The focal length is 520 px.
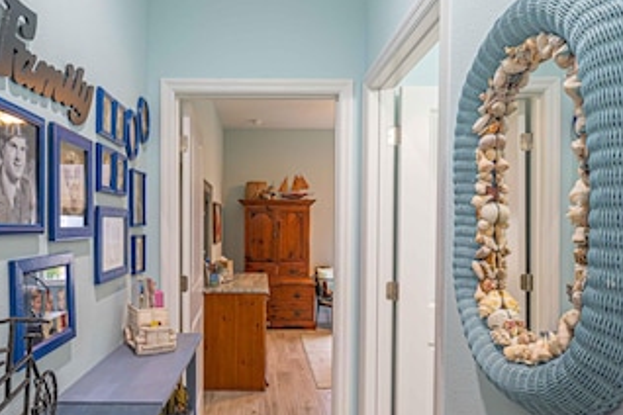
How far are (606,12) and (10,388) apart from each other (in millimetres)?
1294

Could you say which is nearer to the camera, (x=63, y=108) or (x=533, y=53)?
(x=533, y=53)

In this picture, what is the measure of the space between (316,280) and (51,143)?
604 cm

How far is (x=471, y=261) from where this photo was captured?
115cm

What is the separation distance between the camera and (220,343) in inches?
164

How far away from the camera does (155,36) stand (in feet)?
7.99

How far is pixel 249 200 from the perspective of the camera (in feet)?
22.2

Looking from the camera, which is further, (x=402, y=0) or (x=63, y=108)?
(x=402, y=0)

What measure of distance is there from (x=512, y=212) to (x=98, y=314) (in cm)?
132

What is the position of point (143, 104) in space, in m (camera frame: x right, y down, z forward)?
(-0.77, -0.46, 2.30)

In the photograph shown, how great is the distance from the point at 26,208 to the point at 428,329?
182 cm

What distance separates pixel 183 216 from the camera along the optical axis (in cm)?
253

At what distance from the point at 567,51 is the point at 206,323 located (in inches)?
150

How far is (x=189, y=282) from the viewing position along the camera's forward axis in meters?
2.55

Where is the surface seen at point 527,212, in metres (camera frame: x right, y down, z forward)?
(0.42, 0.01, 1.07)

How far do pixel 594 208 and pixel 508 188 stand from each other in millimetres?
360

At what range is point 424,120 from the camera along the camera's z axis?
7.99ft

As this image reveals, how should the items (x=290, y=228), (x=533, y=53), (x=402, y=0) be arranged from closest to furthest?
(x=533, y=53), (x=402, y=0), (x=290, y=228)

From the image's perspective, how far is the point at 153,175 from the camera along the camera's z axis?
7.84ft

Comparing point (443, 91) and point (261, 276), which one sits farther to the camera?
point (261, 276)

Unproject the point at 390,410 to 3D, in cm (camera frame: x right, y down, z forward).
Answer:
(36, 96, 240)

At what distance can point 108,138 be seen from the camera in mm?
1780

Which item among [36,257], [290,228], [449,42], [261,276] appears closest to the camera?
[36,257]
